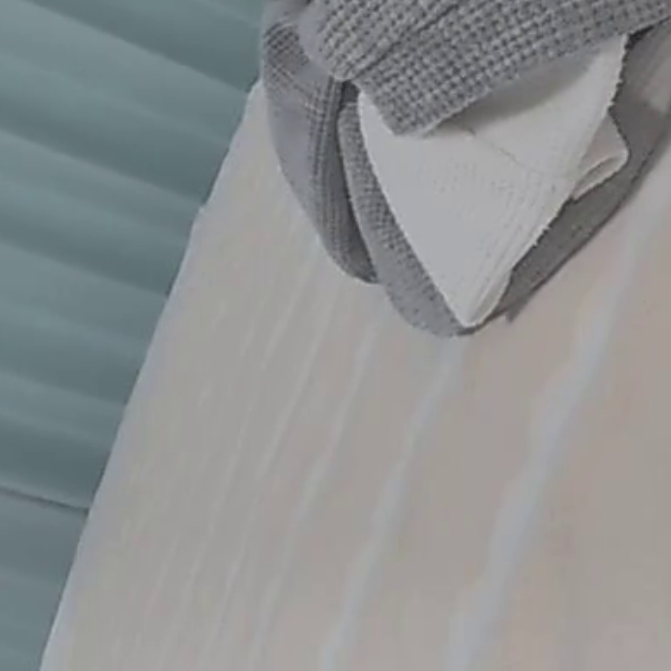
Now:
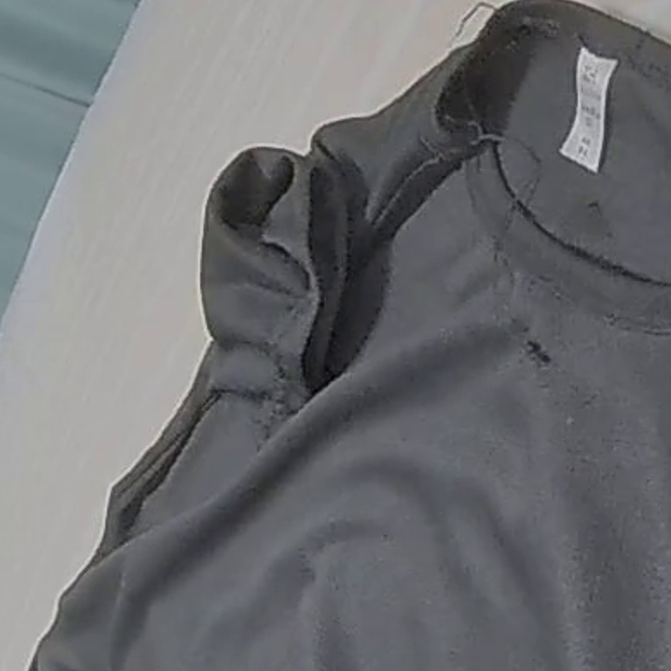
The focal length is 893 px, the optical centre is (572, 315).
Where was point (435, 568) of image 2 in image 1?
out of view
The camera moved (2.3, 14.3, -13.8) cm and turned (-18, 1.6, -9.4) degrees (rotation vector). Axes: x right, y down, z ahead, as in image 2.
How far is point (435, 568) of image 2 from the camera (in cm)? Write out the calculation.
Match in image 1: out of view, so can't triangulate
Estimated depth ≈ 23.9 cm
